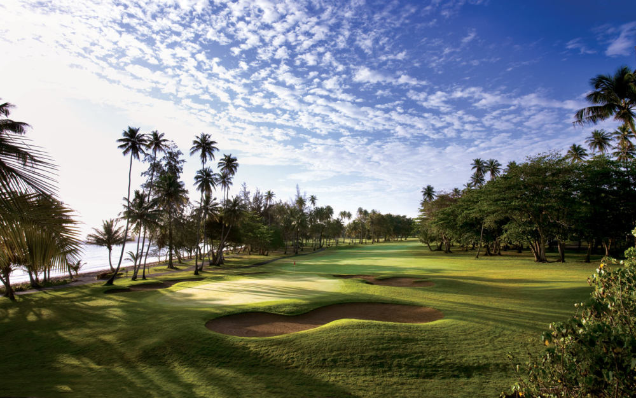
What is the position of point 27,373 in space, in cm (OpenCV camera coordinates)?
(-853, 512, 808)

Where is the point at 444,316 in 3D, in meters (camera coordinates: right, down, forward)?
(5.67, 5.28, 12.35)

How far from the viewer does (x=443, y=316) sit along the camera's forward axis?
12531 mm

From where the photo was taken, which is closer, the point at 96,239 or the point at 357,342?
the point at 357,342

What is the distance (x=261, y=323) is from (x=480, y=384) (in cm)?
837

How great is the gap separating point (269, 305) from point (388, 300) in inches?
257

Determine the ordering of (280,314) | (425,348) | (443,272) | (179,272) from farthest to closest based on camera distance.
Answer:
(179,272)
(443,272)
(280,314)
(425,348)

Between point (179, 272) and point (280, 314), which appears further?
point (179, 272)

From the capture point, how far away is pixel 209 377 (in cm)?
748

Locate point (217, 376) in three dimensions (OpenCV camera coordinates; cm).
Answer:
(-275, 484, 750)

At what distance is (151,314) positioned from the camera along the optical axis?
44.0 feet

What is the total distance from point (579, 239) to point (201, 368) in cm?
4765

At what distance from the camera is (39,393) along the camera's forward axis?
6.65 metres

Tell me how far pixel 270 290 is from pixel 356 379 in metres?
13.3

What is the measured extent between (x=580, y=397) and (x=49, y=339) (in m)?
15.8

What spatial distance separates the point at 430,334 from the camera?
9789 mm

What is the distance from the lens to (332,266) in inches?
1554

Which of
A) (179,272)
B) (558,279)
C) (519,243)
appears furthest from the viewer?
(519,243)

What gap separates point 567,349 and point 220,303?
1555 centimetres

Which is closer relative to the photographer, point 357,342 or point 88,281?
point 357,342

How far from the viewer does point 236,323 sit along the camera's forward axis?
1204 centimetres

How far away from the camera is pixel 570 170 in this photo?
33594mm

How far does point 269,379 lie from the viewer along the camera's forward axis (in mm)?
7328
